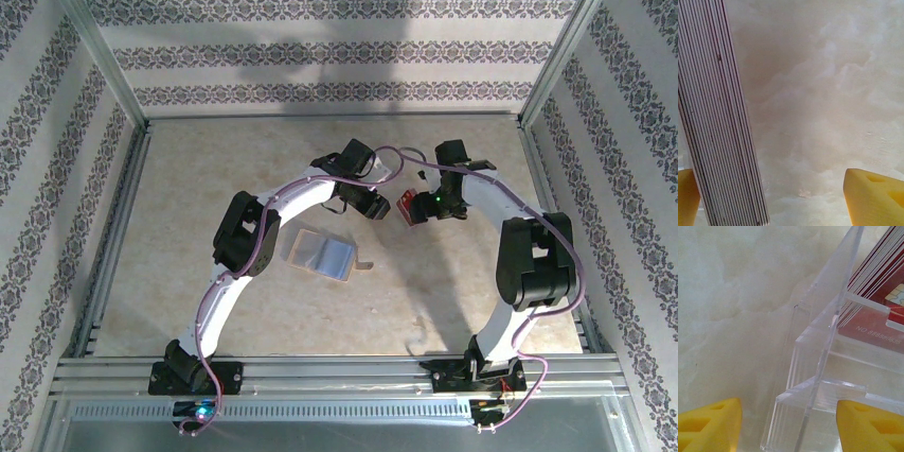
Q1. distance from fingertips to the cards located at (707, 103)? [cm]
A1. about 4.8 cm

